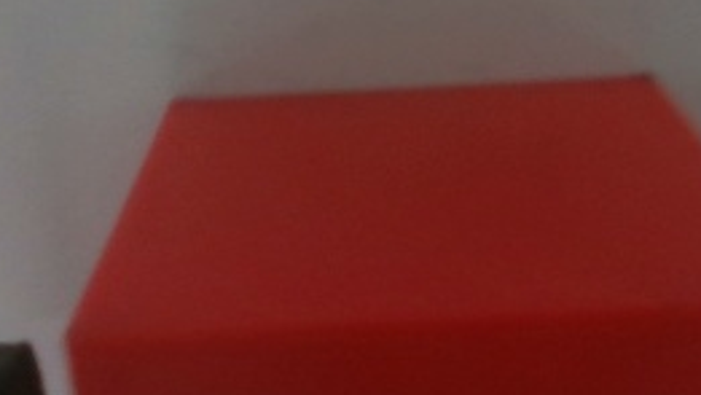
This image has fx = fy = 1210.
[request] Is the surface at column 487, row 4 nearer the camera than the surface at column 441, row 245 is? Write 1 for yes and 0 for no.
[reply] 0
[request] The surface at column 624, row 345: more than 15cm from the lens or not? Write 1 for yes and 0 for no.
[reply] 0
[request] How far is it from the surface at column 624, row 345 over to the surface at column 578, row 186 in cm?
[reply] 2.3cm
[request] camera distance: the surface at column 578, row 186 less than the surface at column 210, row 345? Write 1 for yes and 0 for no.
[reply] 0
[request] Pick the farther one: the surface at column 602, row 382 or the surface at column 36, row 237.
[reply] the surface at column 36, row 237
